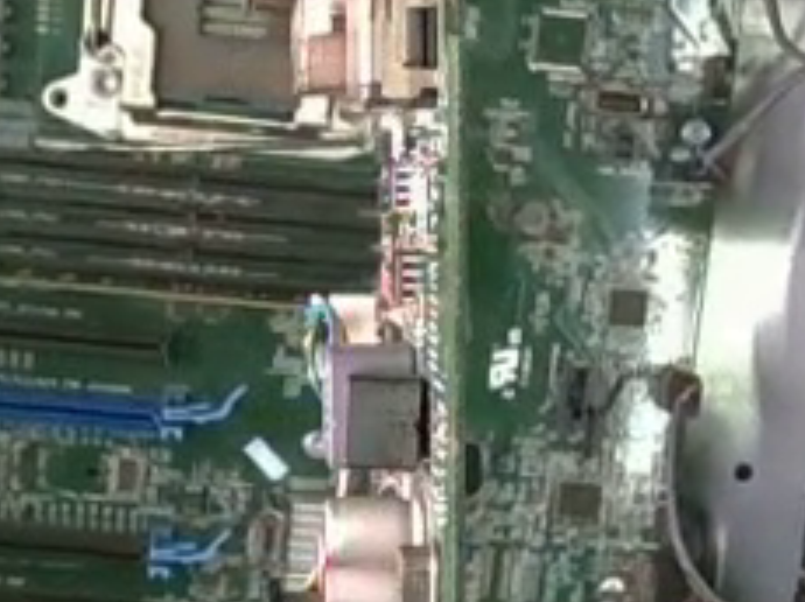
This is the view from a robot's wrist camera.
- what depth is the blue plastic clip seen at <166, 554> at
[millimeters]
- 397 millimetres
